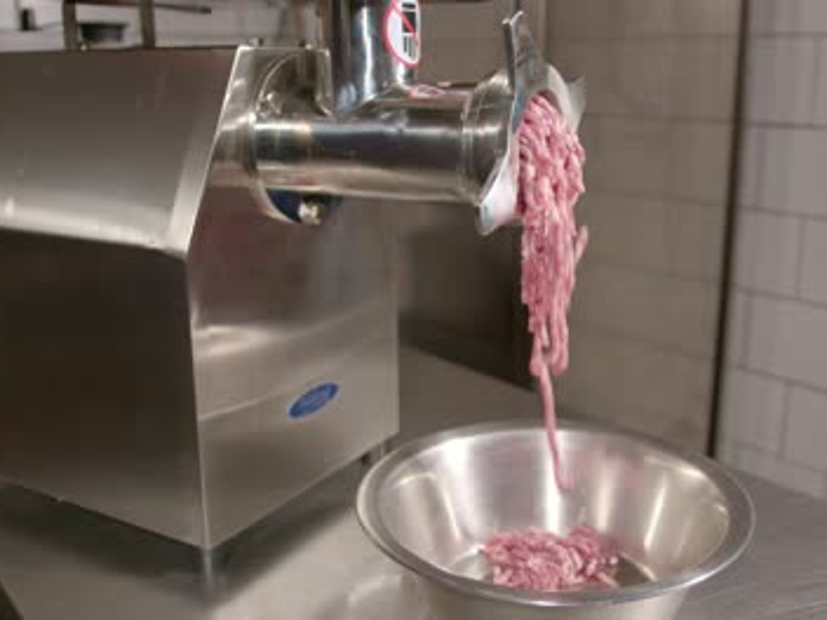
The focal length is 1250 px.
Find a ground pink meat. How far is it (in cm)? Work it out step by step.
Location: (550, 247)
Endpoints: (541, 97), (560, 487)
Size in the image = √((560 - 541)² + (487 - 97)²) = 390 px
Actual size ≈ 29.0 cm
Distance from the camera = focal length × actual size / size in the image = 1250 × 29.0 / 390 = 92.9 cm
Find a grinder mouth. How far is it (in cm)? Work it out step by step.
Location: (508, 116)
Endpoints: (480, 231), (522, 15)
Size in the image = √((522 - 480)² + (231 - 15)²) = 220 px
Actual size ≈ 14.8 cm
Distance from the camera = focal length × actual size / size in the image = 1250 × 14.8 / 220 = 84.1 cm
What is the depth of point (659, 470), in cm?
101.4
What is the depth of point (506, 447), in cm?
105.7
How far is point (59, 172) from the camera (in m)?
0.956
